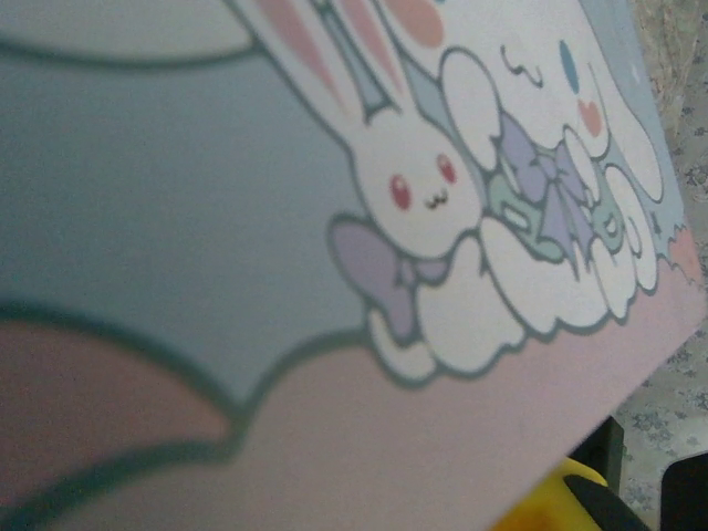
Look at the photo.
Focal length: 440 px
How much distance separates the camera from the point at (652, 384)? Use mm.

604 millimeters

Is the point at (641, 21) farther from the camera than the point at (668, 89), or is it the other way around?

the point at (668, 89)

I need the actual distance from the point at (652, 384) to the point at (624, 419), not the on-screen one. Use mm.

69 millimeters

